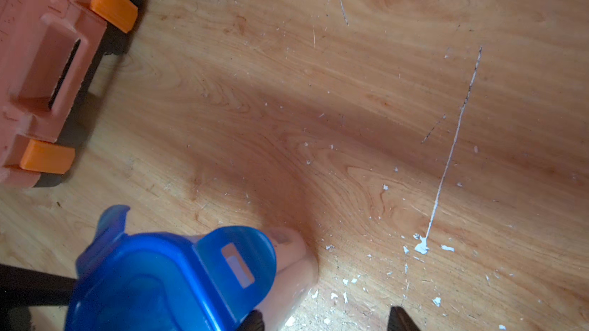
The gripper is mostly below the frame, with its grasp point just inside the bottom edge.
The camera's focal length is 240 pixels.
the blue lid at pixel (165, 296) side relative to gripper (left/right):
left
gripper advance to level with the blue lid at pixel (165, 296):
1 centimetre
